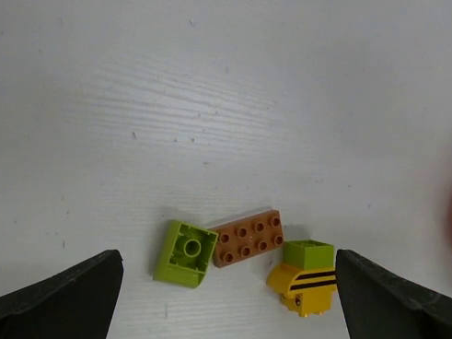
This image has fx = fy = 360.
Prompt: Is the lime plastic brick @ (189, 245) too wide relative to a 6 cm gripper opening? Write 1 for yes and 0 for no.
Response: 0

Prompt: where is the lime plastic brick @ (189, 245) relative to the orange-brown lego plate @ (252, 236) in camera left/right, up/down, forward/back terms? (Unit: cm) Count right and up and forward as positive.
Response: [-4.8, -0.5, -2.9]

